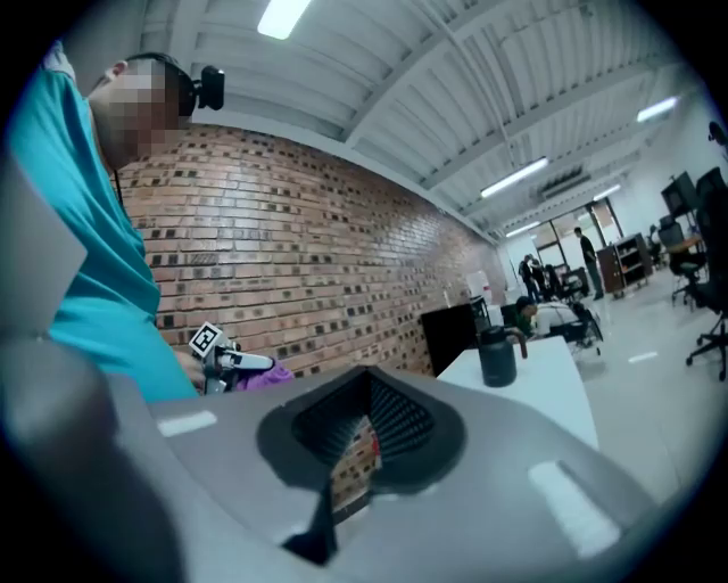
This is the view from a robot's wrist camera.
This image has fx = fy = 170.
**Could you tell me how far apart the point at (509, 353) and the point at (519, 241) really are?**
roughly 634.8 centimetres

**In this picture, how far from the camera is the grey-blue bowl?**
I can't see the grey-blue bowl here.

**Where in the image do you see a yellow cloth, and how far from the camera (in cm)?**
I can't find the yellow cloth in this picture.

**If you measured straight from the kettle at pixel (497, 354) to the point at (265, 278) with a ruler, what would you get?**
It's about 97.2 centimetres.

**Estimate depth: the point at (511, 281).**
Estimated at 486.0 centimetres.

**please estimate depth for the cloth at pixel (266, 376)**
Maybe 25.9 centimetres.

